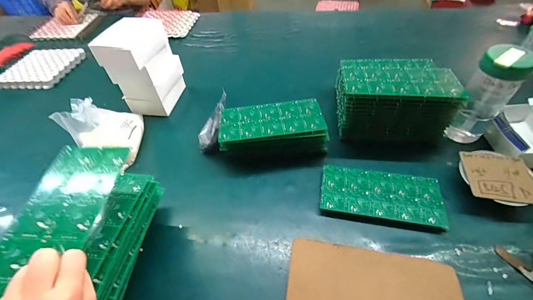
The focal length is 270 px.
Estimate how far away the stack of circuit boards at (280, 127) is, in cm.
61.4
